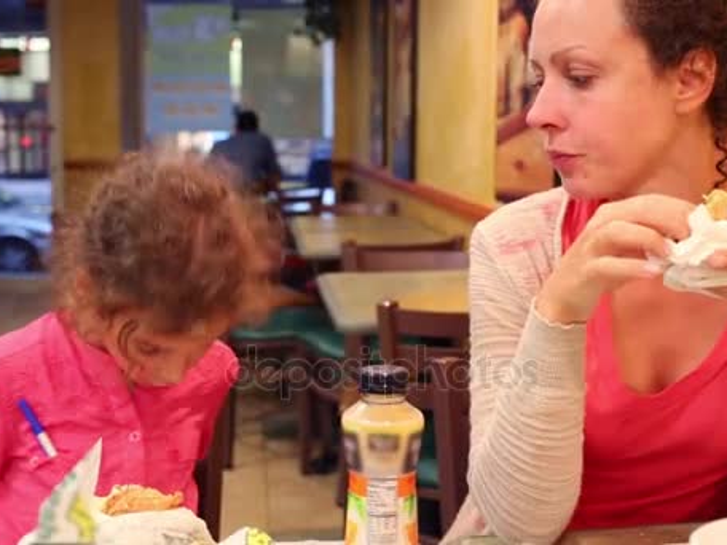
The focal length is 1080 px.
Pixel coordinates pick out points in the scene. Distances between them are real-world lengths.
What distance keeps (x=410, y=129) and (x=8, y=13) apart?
4944 millimetres

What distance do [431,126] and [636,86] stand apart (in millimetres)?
5001

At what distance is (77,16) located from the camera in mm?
9868

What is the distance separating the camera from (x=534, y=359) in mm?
1211

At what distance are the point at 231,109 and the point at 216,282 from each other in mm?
9789

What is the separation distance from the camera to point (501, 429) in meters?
1.27

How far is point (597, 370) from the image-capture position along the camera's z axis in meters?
1.35

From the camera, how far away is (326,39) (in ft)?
35.6

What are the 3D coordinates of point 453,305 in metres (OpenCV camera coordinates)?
(0.28, 0.10, 3.40)

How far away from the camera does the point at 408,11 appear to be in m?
6.87

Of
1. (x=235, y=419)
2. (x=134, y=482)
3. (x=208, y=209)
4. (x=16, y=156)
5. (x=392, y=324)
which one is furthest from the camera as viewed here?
(x=16, y=156)

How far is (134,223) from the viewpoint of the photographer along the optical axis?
1.16 meters

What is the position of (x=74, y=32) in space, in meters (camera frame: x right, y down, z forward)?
(-2.64, -2.19, 9.88)

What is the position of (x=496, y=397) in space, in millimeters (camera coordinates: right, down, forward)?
(167, 157, 1350)

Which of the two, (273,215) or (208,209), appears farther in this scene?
(273,215)

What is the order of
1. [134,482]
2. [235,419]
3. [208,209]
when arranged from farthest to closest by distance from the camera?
1. [235,419]
2. [134,482]
3. [208,209]

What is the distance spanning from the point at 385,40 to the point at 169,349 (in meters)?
7.13

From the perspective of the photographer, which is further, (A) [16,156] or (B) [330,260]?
(A) [16,156]

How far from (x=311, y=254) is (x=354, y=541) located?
4.00m

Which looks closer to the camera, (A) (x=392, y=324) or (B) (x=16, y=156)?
(A) (x=392, y=324)

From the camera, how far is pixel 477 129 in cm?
512

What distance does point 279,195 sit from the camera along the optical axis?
7543mm

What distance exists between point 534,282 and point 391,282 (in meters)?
2.45
